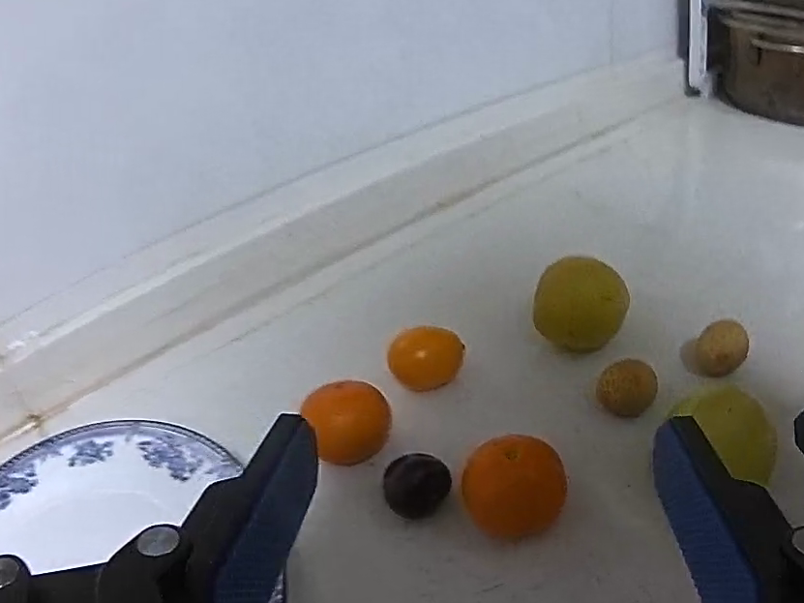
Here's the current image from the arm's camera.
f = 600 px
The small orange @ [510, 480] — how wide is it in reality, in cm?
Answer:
About 4.0 cm
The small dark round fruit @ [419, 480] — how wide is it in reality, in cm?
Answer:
About 2.6 cm
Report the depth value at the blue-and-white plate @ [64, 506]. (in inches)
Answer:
About 9.0 in
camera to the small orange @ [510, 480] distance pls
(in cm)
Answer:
About 20.8 cm
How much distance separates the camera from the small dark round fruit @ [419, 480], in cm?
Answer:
About 22.6 cm
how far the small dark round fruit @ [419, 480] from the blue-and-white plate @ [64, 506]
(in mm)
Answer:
About 191 mm
